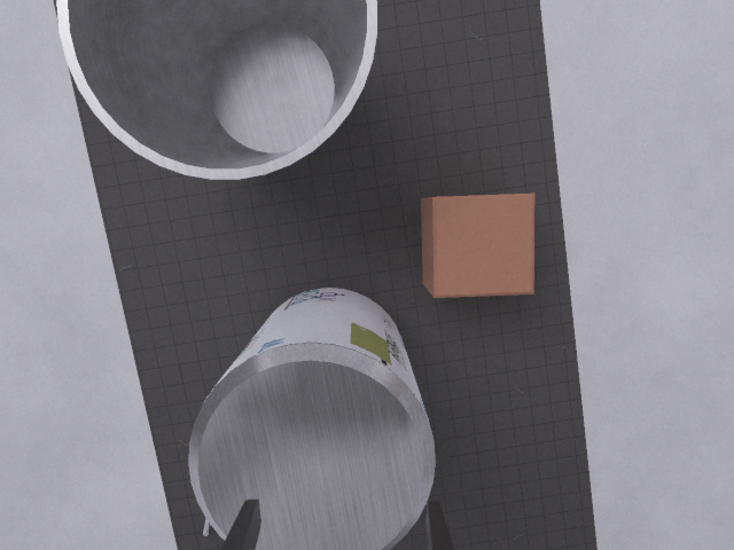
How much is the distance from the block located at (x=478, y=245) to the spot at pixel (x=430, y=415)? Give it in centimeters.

About 10.0cm.

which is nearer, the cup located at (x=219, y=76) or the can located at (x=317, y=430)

The can.

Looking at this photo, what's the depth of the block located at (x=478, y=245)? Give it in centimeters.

About 21.2cm.

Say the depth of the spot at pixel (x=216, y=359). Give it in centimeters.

About 26.0cm.

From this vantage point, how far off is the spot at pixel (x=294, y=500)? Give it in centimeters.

About 15.3cm.

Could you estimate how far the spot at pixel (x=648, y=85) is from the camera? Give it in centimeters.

About 24.6cm.

